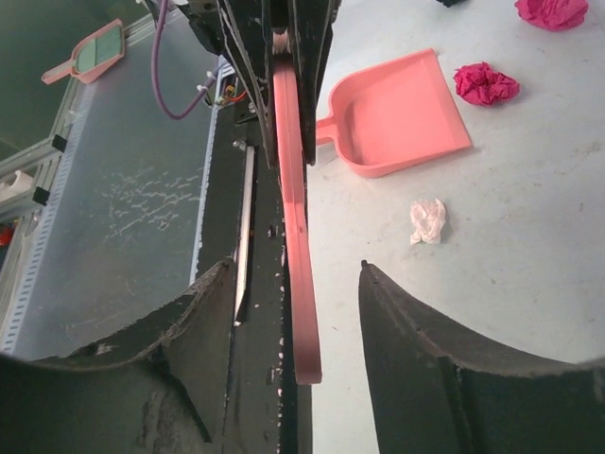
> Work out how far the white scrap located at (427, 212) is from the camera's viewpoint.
373 millimetres.
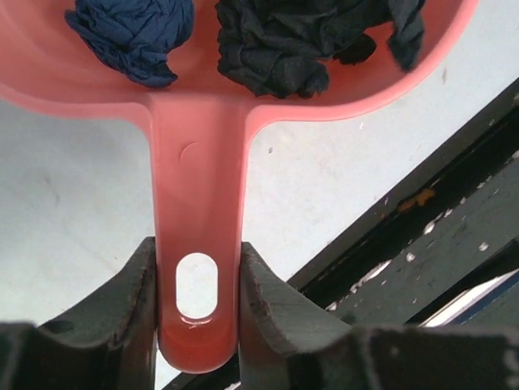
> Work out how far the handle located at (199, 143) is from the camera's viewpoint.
116 millimetres.
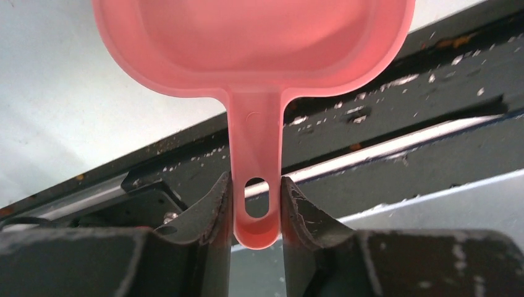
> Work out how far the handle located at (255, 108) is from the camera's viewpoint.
124 millimetres.
